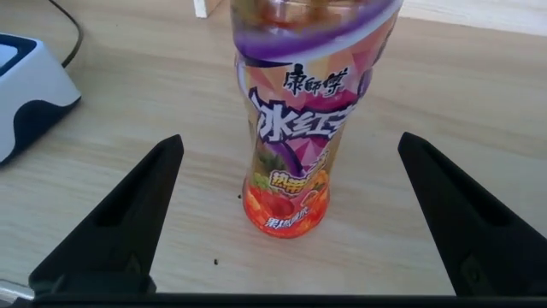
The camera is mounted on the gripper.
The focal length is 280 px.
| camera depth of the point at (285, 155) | 13.7 cm |
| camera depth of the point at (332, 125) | 11.8 cm |
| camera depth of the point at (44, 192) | 23.1 cm |
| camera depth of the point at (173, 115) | 29.3 cm |
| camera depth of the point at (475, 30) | 43.3 cm |
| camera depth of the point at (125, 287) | 6.3 cm |
